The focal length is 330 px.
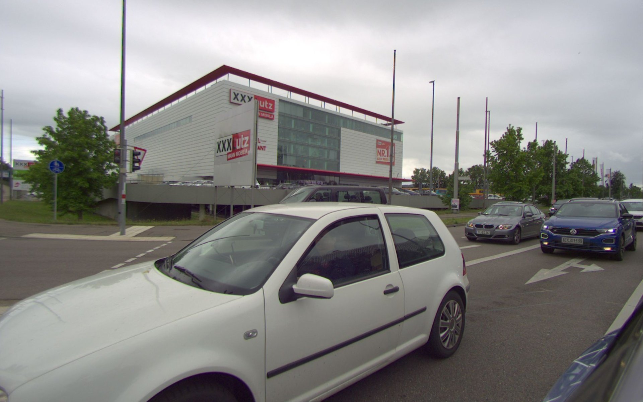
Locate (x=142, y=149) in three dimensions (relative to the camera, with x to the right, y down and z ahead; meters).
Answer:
(-7.04, -1.86, 13.43)

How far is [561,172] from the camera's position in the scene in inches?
2098

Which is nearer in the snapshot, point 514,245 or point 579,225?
point 579,225

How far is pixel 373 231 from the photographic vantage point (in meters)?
4.48

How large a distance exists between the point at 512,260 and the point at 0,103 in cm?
4632

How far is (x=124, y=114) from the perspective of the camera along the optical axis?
1454 cm

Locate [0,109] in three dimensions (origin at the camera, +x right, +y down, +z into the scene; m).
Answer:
(-32.33, -8.62, 33.95)

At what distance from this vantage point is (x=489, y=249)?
10.2 m

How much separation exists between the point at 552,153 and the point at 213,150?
5403cm

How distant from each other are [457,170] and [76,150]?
2987 cm

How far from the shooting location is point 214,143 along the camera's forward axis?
67.3 feet

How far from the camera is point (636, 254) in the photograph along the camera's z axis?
9303mm

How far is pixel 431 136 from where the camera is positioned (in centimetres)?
3801

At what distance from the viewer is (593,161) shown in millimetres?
77946

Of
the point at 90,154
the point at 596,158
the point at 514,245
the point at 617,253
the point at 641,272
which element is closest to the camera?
the point at 641,272

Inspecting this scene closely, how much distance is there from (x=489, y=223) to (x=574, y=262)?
3.57 metres

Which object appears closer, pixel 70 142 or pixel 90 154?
pixel 70 142

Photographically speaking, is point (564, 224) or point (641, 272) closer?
point (641, 272)

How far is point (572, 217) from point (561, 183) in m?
52.3

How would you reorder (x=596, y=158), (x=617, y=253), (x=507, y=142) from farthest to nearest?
(x=596, y=158), (x=507, y=142), (x=617, y=253)

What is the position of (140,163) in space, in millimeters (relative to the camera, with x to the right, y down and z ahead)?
(-7080, -1296, 13302)

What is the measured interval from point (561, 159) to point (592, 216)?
167 ft

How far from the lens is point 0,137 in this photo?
111 ft
